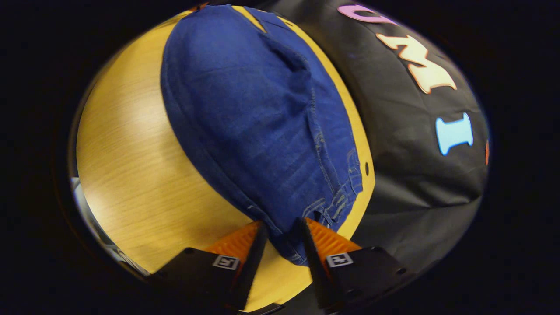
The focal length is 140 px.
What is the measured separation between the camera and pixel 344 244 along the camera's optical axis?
78 mm

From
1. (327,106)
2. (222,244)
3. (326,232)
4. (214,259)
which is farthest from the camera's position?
(327,106)

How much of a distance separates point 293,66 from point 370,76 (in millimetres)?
460

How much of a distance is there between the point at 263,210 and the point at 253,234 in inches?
1.45

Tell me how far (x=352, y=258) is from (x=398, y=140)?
60.4 cm

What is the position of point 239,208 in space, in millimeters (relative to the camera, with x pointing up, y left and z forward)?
(-51, 39, 121)

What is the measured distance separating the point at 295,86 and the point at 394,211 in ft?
2.95

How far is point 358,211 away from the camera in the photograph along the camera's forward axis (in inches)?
14.52

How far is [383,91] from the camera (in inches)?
15.25

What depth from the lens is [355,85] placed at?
47.2cm

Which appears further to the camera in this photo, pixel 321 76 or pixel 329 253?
pixel 321 76

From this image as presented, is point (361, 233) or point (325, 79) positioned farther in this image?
point (361, 233)

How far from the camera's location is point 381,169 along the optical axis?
1.885 ft

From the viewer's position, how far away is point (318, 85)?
0.26 metres

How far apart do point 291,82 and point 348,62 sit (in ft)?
1.68

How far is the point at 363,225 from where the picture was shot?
0.66 metres

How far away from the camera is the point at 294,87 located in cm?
19.3

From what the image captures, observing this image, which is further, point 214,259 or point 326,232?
point 326,232

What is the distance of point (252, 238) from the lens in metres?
0.09

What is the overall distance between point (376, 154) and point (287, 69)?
1.872ft

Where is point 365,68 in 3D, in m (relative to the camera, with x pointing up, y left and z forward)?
(0.443, -0.361, 0.383)

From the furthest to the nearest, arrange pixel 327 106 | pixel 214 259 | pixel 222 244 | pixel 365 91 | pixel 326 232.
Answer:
pixel 365 91 → pixel 327 106 → pixel 326 232 → pixel 222 244 → pixel 214 259

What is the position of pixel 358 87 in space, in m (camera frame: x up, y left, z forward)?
(0.367, -0.343, 0.463)
